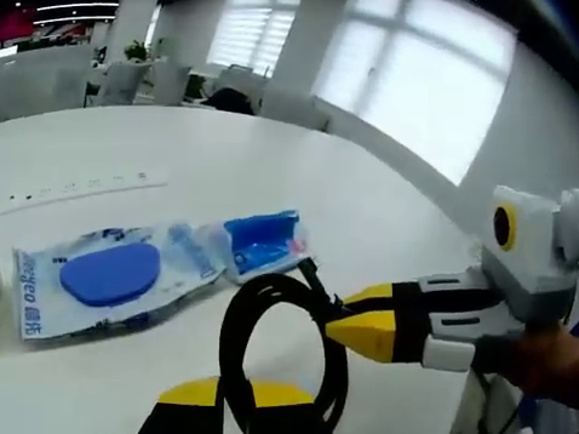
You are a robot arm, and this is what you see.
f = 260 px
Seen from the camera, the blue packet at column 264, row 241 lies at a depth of 344 millimeters.
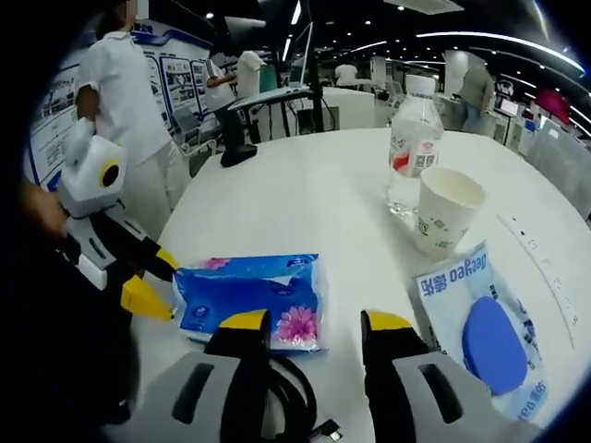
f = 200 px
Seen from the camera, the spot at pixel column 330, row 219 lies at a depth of 274 millimeters.
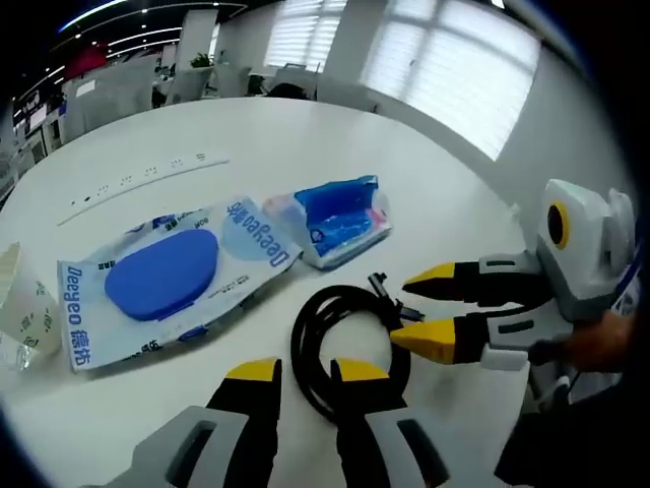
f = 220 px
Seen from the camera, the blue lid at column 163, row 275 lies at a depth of 151 millimeters.
